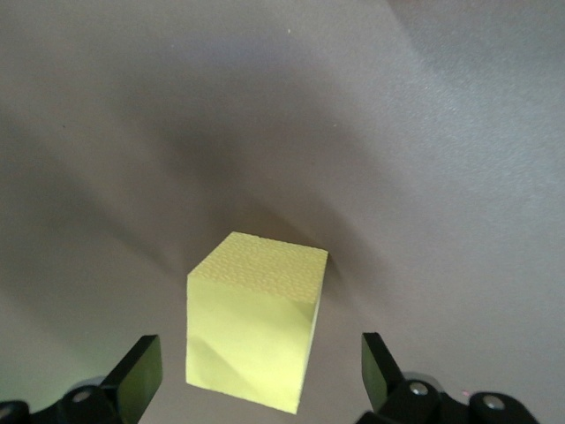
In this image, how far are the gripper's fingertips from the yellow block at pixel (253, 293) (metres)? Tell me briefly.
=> The yellow block at pixel (253, 293) sits 0.029 m from the gripper's fingertips.
